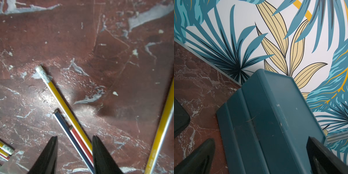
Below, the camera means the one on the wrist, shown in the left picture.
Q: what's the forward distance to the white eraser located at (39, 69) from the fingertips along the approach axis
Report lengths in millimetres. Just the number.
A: 45
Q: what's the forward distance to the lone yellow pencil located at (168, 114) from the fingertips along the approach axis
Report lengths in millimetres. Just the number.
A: 11
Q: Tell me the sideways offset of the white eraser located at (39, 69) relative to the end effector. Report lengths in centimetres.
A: left by 4.1
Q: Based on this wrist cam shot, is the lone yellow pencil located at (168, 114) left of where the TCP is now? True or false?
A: false
